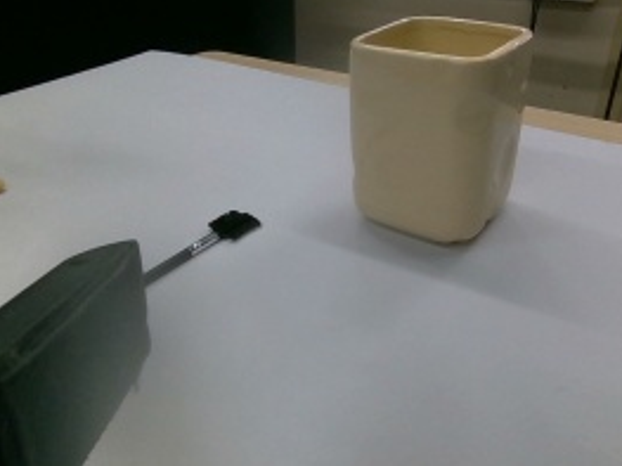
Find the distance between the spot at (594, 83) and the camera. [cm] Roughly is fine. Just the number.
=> 137
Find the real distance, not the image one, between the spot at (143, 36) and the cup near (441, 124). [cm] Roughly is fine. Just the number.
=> 108
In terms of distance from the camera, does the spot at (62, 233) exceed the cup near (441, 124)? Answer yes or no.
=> Yes.
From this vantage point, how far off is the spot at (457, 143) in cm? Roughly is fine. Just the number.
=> 25
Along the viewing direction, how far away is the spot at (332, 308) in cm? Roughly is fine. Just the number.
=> 26
